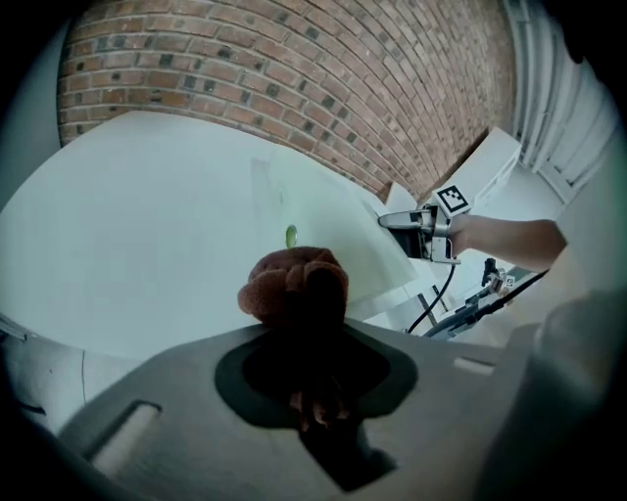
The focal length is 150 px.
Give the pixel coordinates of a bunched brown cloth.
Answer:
(295, 284)

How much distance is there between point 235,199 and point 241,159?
0.521 ft

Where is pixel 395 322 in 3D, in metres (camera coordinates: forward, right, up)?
(1.507, 0.956, -0.883)

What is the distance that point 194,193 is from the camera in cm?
17.1

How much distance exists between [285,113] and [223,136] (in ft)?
0.787

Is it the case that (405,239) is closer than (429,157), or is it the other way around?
(405,239)

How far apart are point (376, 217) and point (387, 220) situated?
3.8 cm

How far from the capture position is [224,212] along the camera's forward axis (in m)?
0.185

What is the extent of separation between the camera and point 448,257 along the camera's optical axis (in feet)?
0.741

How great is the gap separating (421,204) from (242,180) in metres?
1.396

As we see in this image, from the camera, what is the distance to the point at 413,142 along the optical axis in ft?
2.084

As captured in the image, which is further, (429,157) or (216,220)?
(429,157)

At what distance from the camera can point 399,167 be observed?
2.535ft

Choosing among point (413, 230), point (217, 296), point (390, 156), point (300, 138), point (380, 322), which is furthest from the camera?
point (380, 322)

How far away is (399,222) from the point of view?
0.879ft

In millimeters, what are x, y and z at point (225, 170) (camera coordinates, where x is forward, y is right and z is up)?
(237, -168, 147)

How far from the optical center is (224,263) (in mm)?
150

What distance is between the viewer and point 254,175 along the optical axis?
0.278 metres
